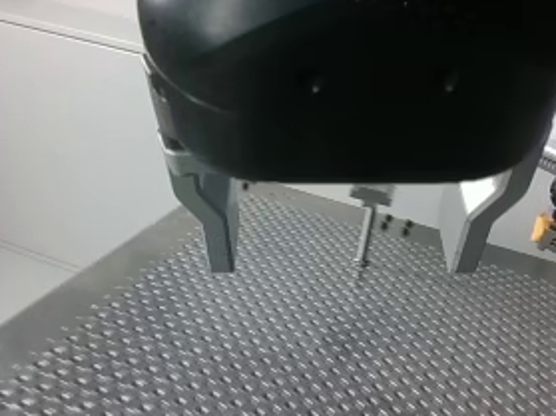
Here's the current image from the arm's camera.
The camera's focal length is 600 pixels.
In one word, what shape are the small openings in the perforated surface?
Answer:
Round
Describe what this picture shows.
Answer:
A black gripper with two grey metal fingers hangs over a grey surface covered in rows of holes, with pale panels behind it and a small orange item at the right edge.
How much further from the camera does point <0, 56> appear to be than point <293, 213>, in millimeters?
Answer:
807 mm
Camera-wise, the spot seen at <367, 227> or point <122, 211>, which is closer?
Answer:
The spot seen at <367, 227>
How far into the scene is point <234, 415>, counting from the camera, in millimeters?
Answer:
478 mm
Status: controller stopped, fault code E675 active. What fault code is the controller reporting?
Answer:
The controller is reporting fault code E675.
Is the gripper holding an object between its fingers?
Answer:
No, there is nothing held between the fingers.
